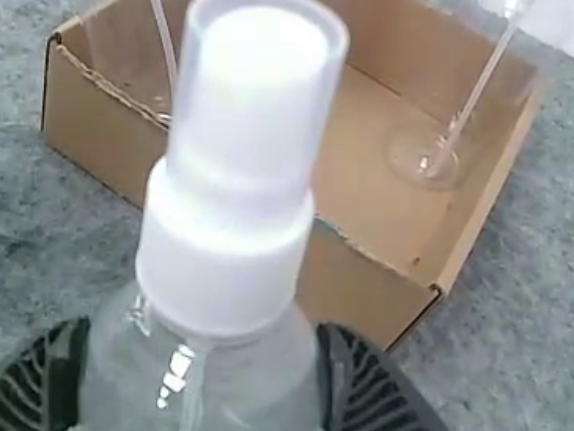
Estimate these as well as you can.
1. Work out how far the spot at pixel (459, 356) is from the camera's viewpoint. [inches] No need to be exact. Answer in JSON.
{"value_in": 13}
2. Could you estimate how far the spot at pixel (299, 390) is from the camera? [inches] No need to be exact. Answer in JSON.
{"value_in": 5}
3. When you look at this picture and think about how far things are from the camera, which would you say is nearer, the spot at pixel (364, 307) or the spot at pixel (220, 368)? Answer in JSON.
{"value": "spot at pixel (220, 368)"}
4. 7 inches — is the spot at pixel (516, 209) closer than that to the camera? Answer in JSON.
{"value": false}
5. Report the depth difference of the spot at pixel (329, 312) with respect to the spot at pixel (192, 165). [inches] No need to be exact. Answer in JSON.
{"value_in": 8}
